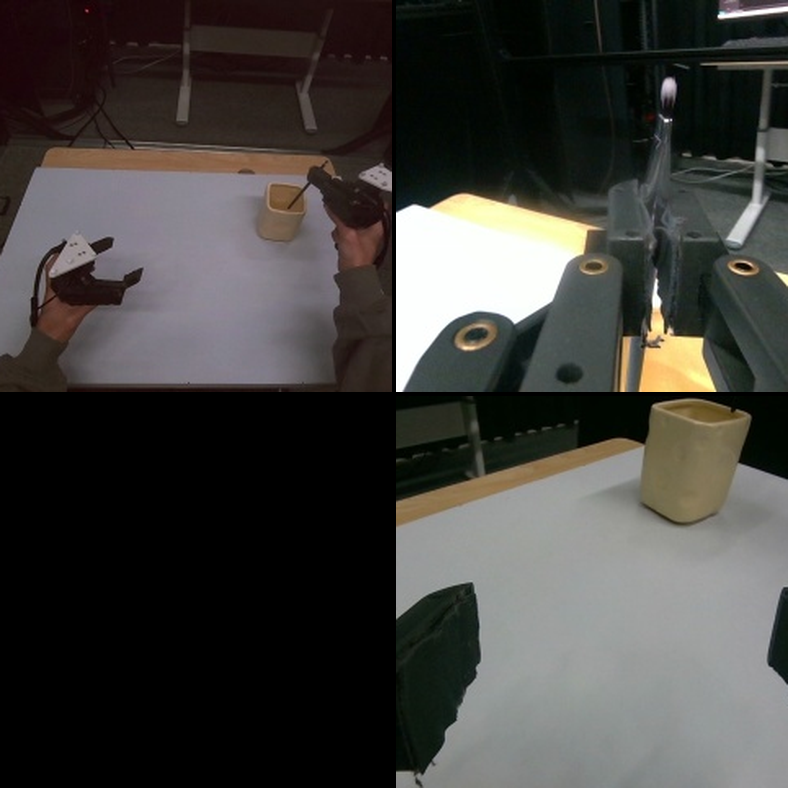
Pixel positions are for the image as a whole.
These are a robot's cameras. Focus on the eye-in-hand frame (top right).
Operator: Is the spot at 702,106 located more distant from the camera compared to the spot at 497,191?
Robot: yep
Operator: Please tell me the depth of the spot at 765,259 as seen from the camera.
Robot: about 1.34m
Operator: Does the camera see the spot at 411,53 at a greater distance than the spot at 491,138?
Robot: nope
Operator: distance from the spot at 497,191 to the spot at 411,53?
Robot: about 0.69m
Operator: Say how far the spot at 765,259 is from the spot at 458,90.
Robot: about 1.40m
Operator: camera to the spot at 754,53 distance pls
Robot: about 0.94m
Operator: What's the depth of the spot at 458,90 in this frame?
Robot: about 1.48m
